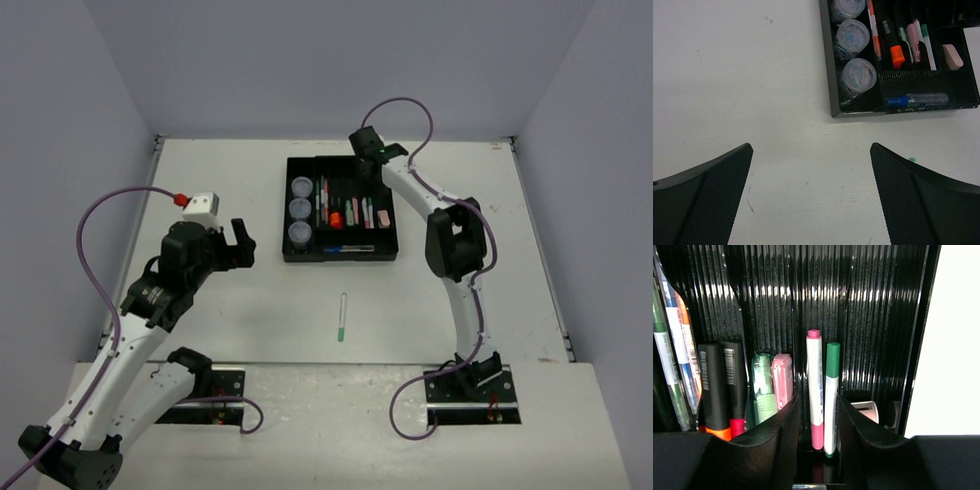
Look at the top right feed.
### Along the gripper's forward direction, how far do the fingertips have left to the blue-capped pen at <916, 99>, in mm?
approximately 209mm

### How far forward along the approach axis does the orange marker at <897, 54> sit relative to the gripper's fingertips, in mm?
approximately 276mm

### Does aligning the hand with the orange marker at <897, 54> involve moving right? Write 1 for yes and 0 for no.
1

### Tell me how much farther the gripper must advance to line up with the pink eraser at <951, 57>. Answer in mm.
approximately 293mm

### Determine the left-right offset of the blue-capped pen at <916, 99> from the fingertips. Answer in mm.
right 196mm

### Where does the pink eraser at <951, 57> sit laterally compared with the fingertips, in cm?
right 28.4cm

